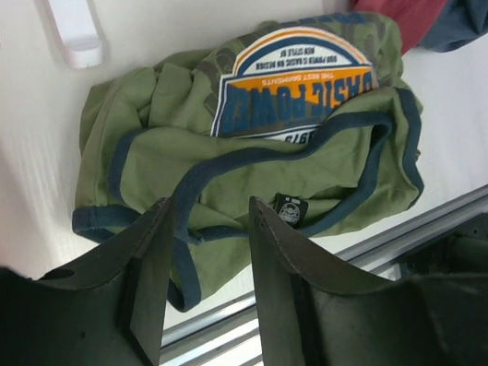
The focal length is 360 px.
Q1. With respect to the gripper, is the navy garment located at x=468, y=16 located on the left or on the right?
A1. Right.

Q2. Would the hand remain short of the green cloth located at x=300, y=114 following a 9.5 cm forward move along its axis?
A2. Yes.

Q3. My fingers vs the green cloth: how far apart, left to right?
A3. 8.3 cm right.

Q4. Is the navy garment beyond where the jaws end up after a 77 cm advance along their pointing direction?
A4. No.

